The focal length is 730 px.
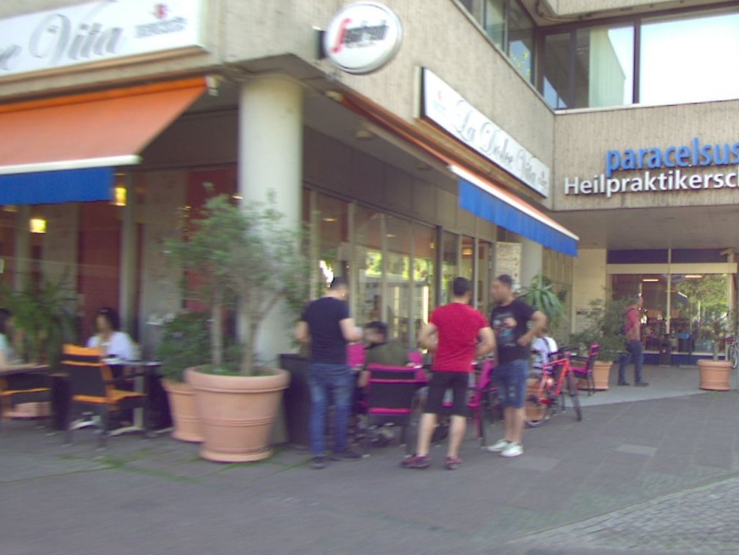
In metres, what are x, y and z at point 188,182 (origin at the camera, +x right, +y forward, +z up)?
(-2.50, 10.72, 1.27)

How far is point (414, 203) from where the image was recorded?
473 inches

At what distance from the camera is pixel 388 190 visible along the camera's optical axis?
36.6 feet

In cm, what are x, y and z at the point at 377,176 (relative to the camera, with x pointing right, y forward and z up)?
(14, 1091, 142)

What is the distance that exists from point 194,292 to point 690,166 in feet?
34.4

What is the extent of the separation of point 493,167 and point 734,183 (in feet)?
17.4

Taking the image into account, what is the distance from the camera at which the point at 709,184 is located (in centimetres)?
1367

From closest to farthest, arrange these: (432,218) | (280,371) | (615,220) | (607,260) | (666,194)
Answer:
(280,371) → (432,218) → (666,194) → (615,220) → (607,260)

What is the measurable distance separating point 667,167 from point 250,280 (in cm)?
1030

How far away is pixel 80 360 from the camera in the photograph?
6999mm

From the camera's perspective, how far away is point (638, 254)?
72.3 feet

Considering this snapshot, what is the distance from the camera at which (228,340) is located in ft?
24.0

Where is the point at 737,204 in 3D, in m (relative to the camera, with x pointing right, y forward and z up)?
(7.33, 14.07, 1.41)

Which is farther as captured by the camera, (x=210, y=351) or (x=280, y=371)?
(x=210, y=351)

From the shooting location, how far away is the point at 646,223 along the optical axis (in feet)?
55.9

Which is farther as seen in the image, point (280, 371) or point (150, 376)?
point (150, 376)

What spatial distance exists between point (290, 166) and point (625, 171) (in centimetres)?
913

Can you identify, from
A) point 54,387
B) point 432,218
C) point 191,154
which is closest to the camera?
point 54,387

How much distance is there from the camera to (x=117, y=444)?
7.08 metres

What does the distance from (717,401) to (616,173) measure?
16.2 feet

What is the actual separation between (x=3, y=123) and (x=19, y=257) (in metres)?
2.14

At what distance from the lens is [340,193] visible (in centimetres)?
993

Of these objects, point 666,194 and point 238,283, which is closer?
point 238,283
